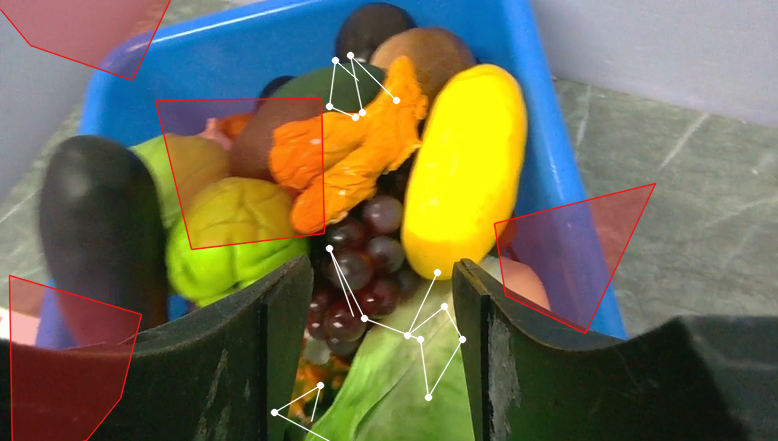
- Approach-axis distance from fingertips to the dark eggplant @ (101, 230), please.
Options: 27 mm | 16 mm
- 16 mm
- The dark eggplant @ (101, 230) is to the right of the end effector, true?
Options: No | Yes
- No
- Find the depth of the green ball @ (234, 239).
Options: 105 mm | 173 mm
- 173 mm
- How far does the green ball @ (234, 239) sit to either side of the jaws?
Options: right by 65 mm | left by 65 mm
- left by 65 mm
